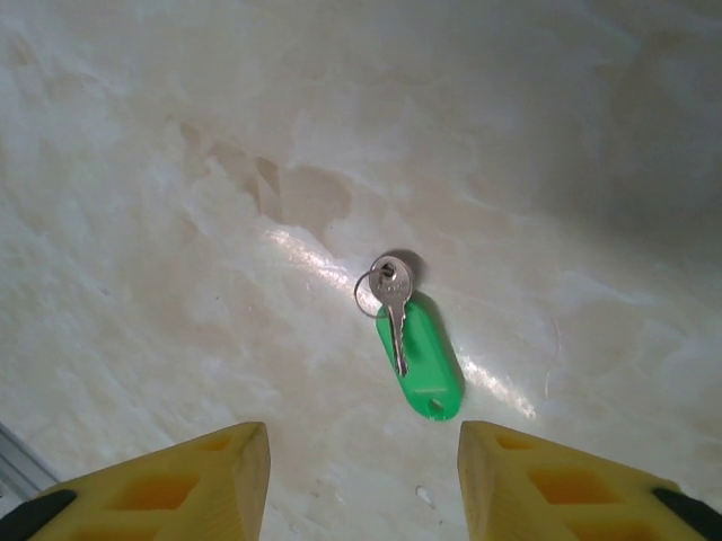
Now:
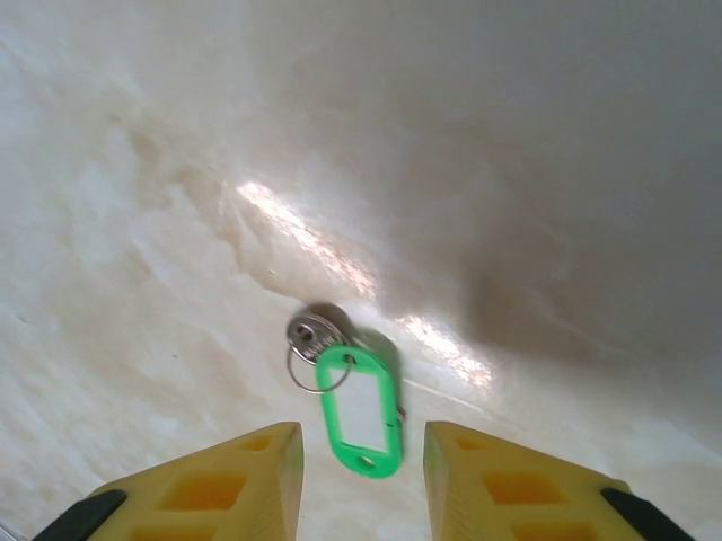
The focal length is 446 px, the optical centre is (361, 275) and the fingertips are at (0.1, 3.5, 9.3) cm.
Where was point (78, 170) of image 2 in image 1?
[145, 161]
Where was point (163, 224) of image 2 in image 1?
[204, 189]
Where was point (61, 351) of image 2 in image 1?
[133, 313]
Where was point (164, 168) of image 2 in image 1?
[203, 146]
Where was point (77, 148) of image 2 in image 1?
[145, 144]
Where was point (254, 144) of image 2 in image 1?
[262, 117]
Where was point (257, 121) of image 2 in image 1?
[262, 99]
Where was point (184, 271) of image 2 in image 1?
[220, 222]
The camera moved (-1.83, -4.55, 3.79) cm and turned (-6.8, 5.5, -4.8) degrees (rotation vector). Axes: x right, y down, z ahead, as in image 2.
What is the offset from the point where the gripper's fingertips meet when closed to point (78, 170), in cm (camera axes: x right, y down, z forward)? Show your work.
In image 1: (145, 161)
Lens distortion: small
With the camera's turn undone = (145, 161) rotated by (6.8, -5.5, 4.8) degrees = (93, 73)
Parallax in y = 73 − 170 = -97 px
Pixels from centre = 73 − 275 = -202 px
Depth = (focal length × move down − pixels from centre × move ahead) ÷ parallax = (446 × (-4.55) − (-202) × 3.79) ÷ (-97) = (-2029.3 − (-765.58)) ÷ (-97) = -1263.72 ÷ (-97) = 13.0 cm
Right of the camera ≈ -8.4 cm
Down from the camera ≈ -3.1 cm
Offset = (right, down, depth) − fingertips = (-8.4, -3.1, 13.0) − (0.1, 3.5, 9.3) = (-8.5, -6.6, 3.7) cm
Would closing now pinch that exact spot? no
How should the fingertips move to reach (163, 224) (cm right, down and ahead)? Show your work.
In image 1: (204, 189)
Lens distortion: small
With the camera's turn undone = (204, 189) rotated by (6.8, -5.5, 4.8) degrees = (159, 112)
Parallax in y = 112 − 224 = -112 px
Pixels from centre = 112 − 275 = -163 px
Depth = (focal length × move down − pixels from centre × move ahead) ÷ parallax = (446 × (-4.55) − (-163) × 3.79) ÷ (-112) = (-2029.3 − (-617.77)) ÷ (-112) = -1411.53 ÷ (-112) = 12.6 cm
Right of the camera = (x − centre x) × depth ÷ focal length = (163 − 361) × 12.6 ÷ 446 = -5.6 cm
Down from the camera = (y − centre y) × depth ÷ focal length = (224 − 275) × 12.6 ÷ 446 = -1.4 cm
Offset = (right, down, depth) − fingertips = (-5.6, -1.4, 12.6) − (0.1, 3.5, 9.3) = (-5.7, -4.9, 3.3) cm
Would closing now pinch that exact spot? no
